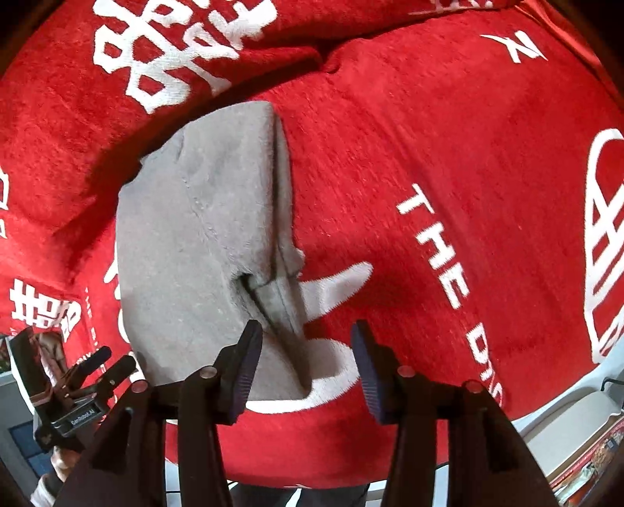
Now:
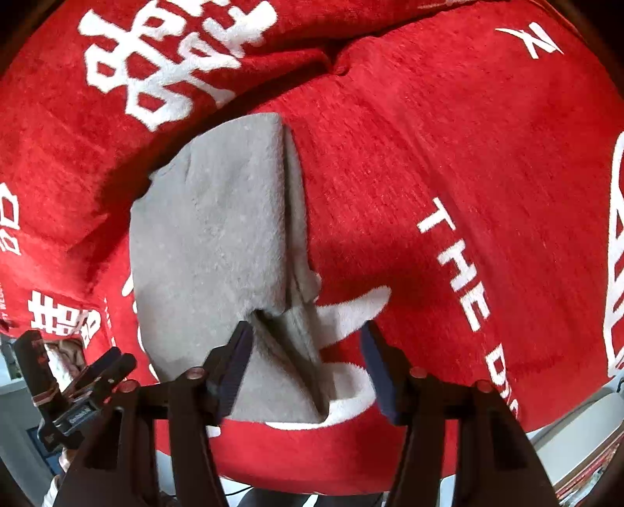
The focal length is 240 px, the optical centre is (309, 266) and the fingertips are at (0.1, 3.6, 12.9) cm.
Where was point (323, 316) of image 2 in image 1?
[307, 291]
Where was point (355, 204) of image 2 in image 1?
[338, 186]
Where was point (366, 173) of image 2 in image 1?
[349, 159]
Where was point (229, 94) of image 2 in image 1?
[225, 83]
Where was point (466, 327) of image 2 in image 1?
[446, 304]
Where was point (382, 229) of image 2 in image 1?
[363, 210]
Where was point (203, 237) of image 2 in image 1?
[192, 213]
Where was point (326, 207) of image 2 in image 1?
[310, 187]
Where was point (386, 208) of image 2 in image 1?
[367, 190]
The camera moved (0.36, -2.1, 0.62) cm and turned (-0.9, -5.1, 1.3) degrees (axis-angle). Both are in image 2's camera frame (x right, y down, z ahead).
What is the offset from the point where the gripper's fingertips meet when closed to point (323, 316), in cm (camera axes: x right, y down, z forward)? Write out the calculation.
Same point in image 1: (307, 291)
Lens distortion: small
Without the rotation = (307, 291) rotated by (0.9, 5.1, -1.3) degrees = (329, 287)
Shift in y = 287 - 316 = -29 px
Pixels from centre = 287 - 266 = 21 px
Depth = (focal length * move down - pixels from centre * move ahead) / shift = (240 * (-2.1) - 21 * 0.62) / (-29) = (-504 - 13.02) / (-29) = -517.02 / (-29) = 17.8 cm
Right of the camera = (x - centre x) * depth / focal length = (323 - 309) * 17.8 / 240 = 1.0 cm
Down from the camera = (y - centre y) * depth / focal length = (316 - 266) * 17.8 / 240 = 3.7 cm
Offset = (right, down, depth) - fingertips = (1.0, 3.7, 17.8) - (0.1, 3.6, 12.9) = (0.9, 0.1, 4.9) cm
Between the fingers? no
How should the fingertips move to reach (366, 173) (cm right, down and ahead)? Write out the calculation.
Same point in image 1: (349, 159)
Lens distortion: too large to triangulate
Estimated depth: about 17.2 cm
Right of the camera: about 4.4 cm
Down from the camera: about -7.2 cm
Offset = (right, down, depth) - fingertips = (4.4, -7.2, 17.2) - (0.1, 3.6, 12.9) = (4.3, -10.8, 4.3) cm
Between the fingers? no
